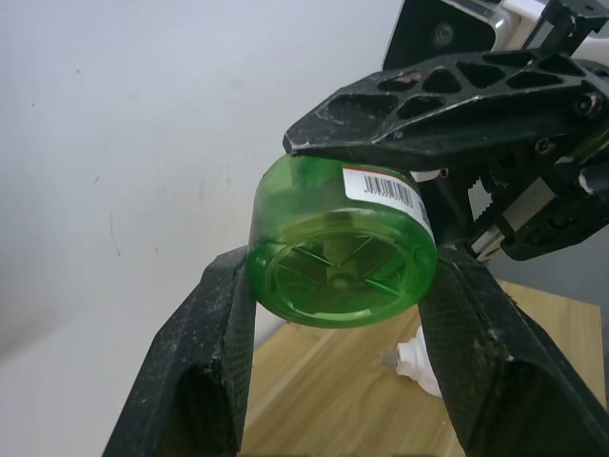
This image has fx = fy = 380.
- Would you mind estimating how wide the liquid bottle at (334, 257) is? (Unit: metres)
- Approximately 0.041 metres
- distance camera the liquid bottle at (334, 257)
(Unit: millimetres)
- Approximately 82 millimetres
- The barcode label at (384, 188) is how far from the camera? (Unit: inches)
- Approximately 3.2 inches
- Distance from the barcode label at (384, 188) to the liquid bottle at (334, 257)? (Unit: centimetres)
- Approximately 1.9 centimetres
